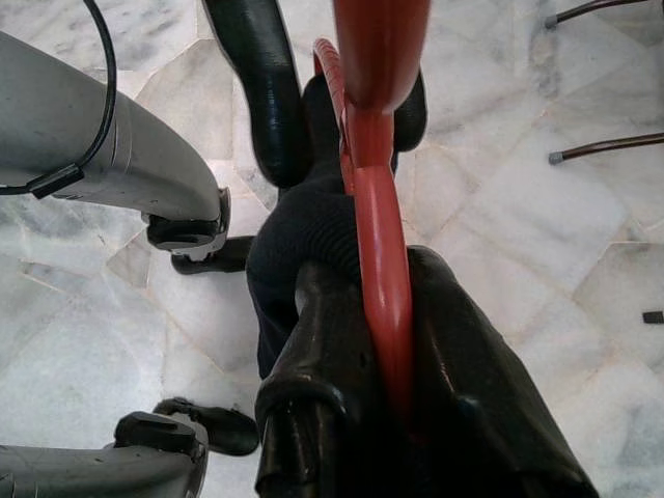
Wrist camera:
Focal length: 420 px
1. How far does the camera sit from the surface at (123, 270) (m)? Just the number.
0.814
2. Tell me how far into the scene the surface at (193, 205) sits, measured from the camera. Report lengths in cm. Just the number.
42.2
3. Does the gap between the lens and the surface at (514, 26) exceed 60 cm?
yes
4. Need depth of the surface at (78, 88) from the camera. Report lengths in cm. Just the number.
27.0
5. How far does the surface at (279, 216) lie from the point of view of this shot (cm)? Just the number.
11.1
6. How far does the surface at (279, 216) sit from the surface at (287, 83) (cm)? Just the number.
3.6
